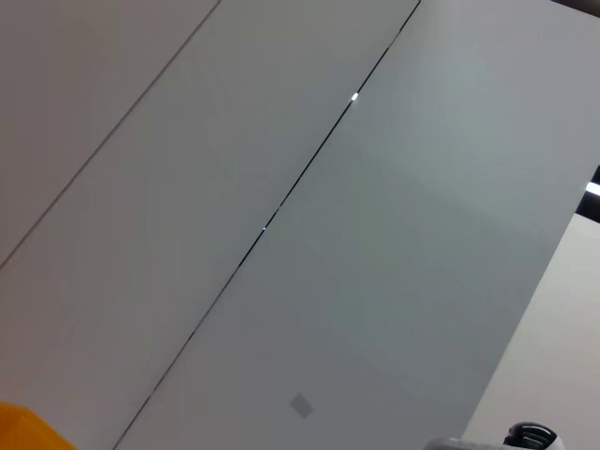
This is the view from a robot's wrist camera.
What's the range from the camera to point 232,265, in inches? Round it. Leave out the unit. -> 35
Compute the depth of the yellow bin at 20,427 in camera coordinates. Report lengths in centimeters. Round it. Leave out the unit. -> 49
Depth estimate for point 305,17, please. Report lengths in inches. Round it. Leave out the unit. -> 29
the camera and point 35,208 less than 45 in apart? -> yes
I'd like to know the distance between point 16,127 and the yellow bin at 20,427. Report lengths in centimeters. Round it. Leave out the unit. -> 25
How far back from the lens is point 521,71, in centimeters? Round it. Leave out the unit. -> 95
